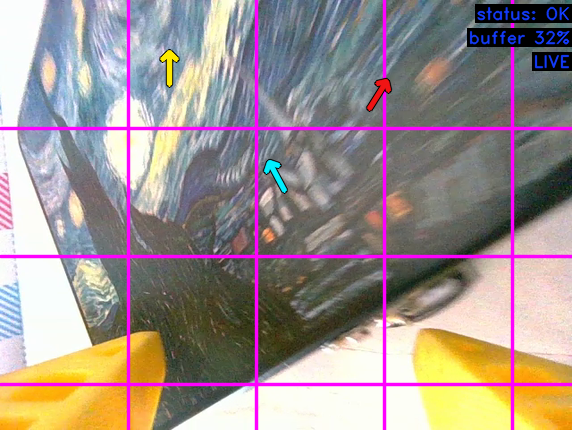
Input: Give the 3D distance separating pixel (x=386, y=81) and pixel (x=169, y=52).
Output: 6.6 cm
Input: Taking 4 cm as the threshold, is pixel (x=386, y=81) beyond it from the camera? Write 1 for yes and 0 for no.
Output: 1
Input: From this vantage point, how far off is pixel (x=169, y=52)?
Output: 9.9 cm
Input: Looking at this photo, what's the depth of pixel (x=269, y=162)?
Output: 8.0 cm
